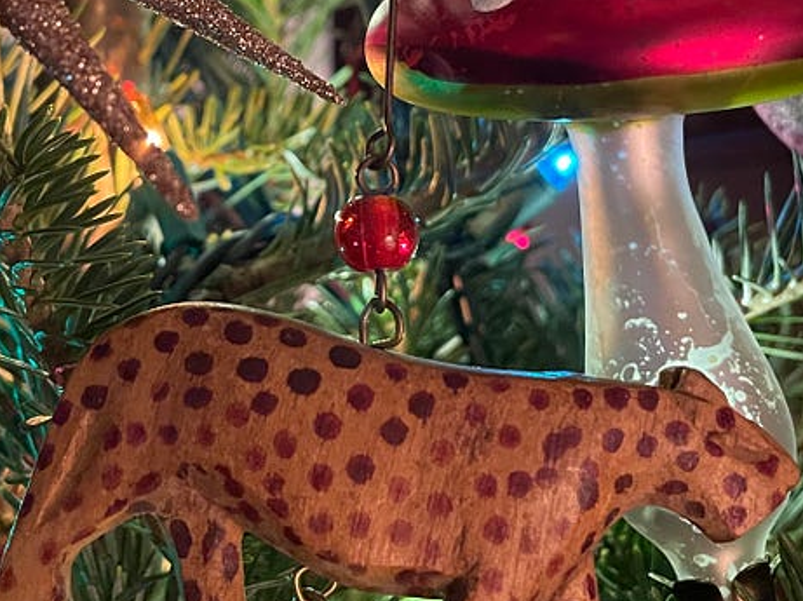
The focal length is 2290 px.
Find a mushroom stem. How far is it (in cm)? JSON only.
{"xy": [668, 309], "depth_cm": 26.1}
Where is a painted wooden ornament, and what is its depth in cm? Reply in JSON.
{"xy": [378, 479], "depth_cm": 23.7}
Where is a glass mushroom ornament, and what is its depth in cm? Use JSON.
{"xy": [624, 108], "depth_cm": 24.7}
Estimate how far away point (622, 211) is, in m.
0.27
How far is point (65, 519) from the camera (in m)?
0.24
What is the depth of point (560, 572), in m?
0.24
